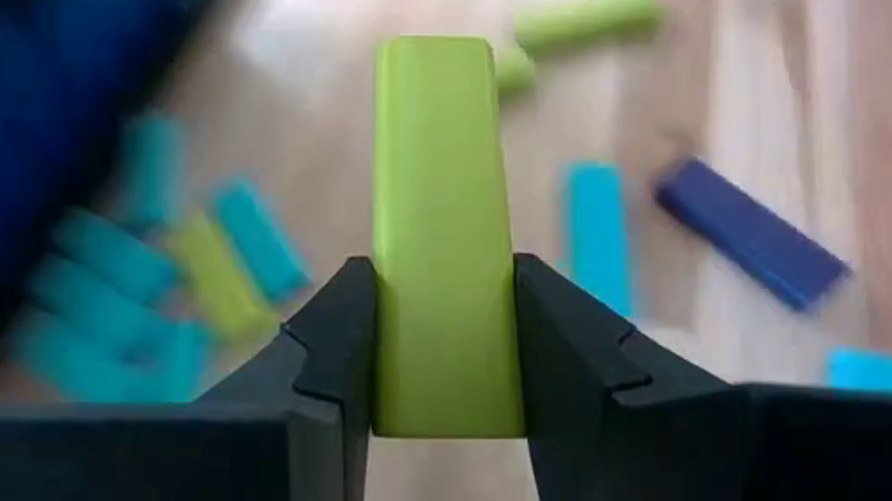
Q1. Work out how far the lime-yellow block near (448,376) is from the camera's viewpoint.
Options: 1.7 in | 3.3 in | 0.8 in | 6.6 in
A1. 3.3 in

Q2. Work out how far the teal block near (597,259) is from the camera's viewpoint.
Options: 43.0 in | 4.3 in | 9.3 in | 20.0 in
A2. 9.3 in

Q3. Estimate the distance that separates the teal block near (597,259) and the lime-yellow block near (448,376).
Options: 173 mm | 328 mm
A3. 173 mm

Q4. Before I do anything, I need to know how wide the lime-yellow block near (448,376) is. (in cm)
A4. 2.3 cm

